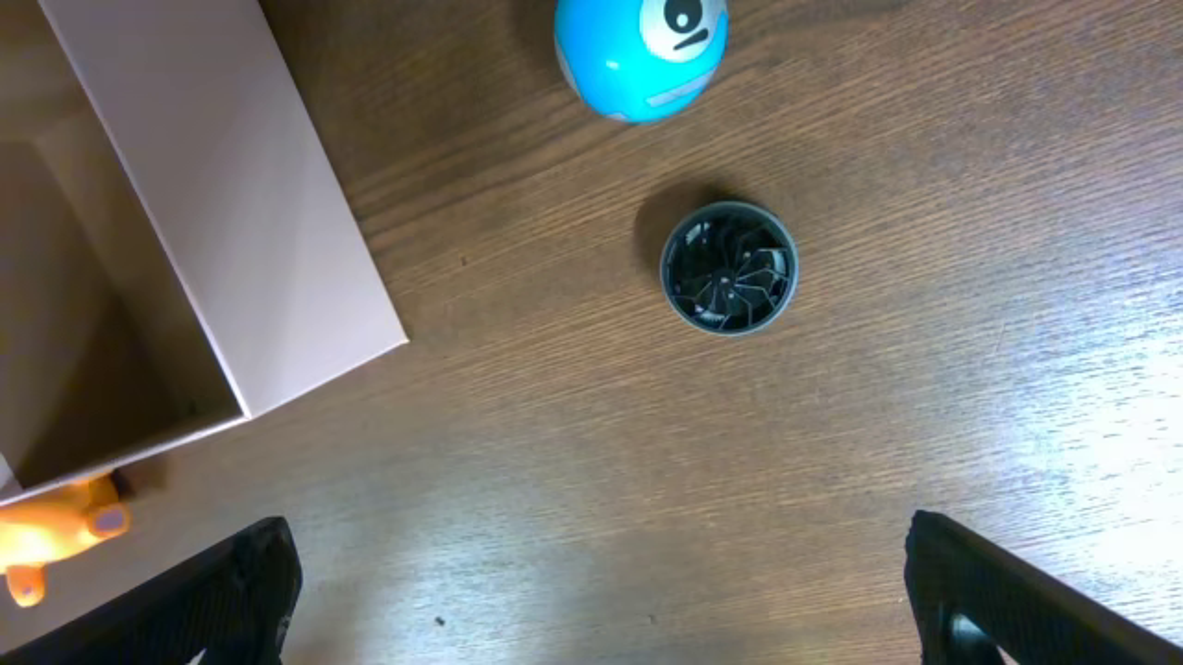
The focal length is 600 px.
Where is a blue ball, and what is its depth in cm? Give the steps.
Pixel: (638, 47)
Opposite edges: (559, 60), (719, 60)
Apparent span = 719 - 559 = 160 px
Actual span ≈ 5.5 cm
Depth = focal length · actual span / apparent span = 600 · 5.5 / 160 = 20.6 cm
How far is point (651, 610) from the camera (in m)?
0.319
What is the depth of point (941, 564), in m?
0.084
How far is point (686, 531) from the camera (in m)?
0.300
